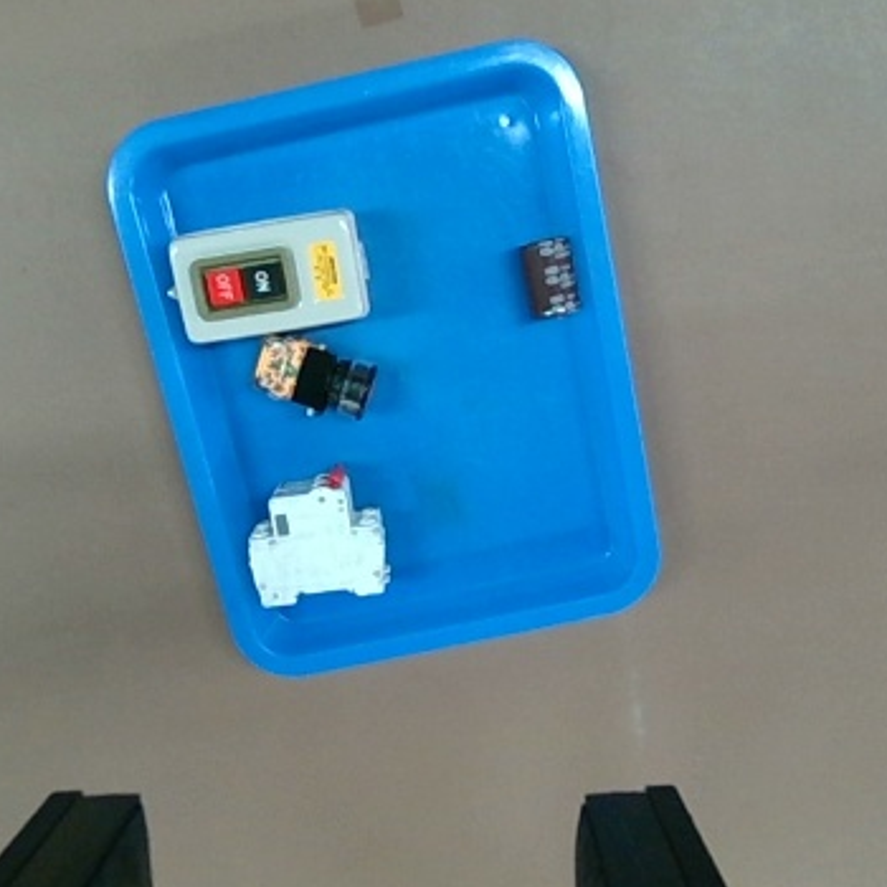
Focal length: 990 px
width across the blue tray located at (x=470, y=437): 0.261 m
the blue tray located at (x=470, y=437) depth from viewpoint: 0.593 m
